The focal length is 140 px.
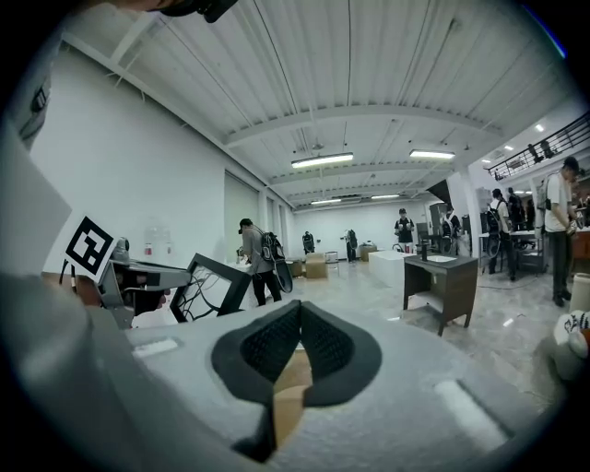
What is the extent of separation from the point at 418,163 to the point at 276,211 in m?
4.723

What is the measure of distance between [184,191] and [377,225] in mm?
5587

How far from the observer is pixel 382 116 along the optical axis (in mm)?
1488

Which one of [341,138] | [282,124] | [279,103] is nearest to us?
[279,103]

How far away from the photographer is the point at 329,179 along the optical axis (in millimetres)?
4126

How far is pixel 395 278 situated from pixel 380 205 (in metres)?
3.338

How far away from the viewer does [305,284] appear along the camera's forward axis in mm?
3591

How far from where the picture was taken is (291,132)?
2161 mm

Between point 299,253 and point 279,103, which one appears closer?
point 279,103

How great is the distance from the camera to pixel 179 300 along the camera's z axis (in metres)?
0.198

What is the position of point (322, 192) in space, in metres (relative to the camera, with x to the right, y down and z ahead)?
(0.907, -1.452, 4.808)

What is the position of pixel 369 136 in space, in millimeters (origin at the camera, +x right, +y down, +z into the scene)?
(1429, -1896, 2255)

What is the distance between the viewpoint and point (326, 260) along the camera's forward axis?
14.113 feet

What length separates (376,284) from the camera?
2.835 meters

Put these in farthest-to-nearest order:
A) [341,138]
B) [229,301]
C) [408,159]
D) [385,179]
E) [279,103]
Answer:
[385,179]
[408,159]
[341,138]
[279,103]
[229,301]

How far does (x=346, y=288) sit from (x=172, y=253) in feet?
10.527

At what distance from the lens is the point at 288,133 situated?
2.175 meters

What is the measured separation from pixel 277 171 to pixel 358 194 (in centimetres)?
305.4

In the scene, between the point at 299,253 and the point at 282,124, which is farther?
the point at 299,253

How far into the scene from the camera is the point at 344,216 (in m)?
5.045

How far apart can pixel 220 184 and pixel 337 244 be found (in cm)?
423.9

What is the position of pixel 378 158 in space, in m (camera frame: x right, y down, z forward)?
(2.082, -1.911, 3.018)

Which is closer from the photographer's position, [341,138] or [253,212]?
[341,138]
